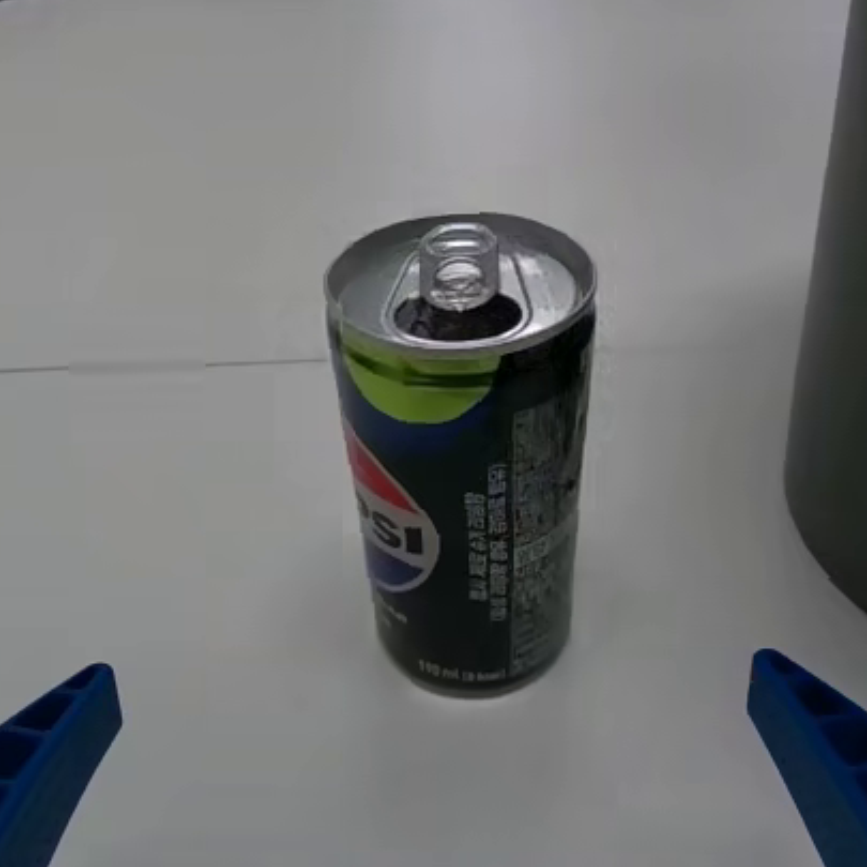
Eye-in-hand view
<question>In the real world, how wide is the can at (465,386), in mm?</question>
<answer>Approximately 49 mm.</answer>
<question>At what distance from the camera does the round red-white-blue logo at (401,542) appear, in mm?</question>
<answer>Somewhere near 179 mm.</answer>
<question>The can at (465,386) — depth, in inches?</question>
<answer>The camera is 5.9 in from the can at (465,386).</answer>
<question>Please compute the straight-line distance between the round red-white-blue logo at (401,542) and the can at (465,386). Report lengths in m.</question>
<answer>It comes to 0.045 m.</answer>
